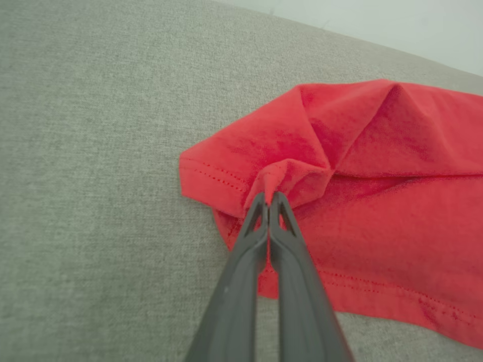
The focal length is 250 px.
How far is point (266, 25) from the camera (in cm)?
24.8
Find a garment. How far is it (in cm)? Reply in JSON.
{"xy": [449, 249], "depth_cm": 12.5}
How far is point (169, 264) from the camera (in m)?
0.105
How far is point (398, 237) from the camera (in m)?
0.122
